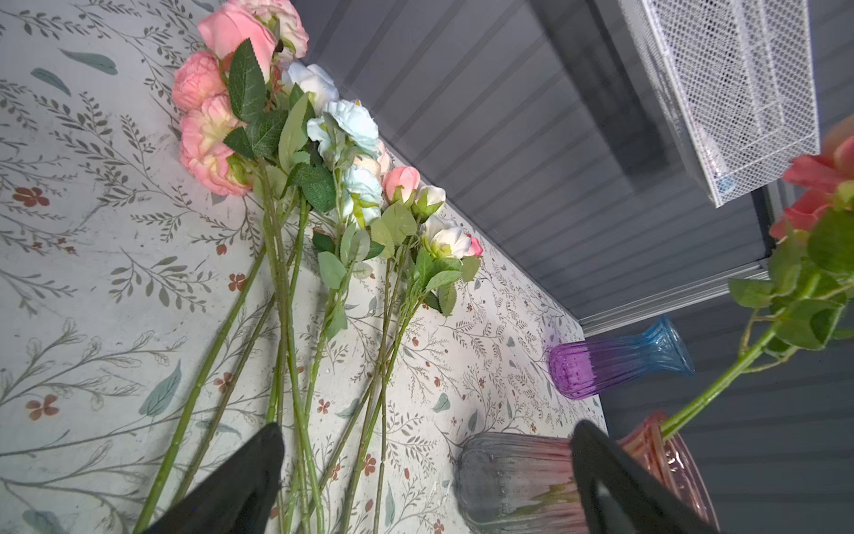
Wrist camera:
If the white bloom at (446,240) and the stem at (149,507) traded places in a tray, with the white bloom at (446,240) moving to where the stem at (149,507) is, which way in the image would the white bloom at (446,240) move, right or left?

left

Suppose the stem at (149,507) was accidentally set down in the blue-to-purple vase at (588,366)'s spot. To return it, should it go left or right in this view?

left

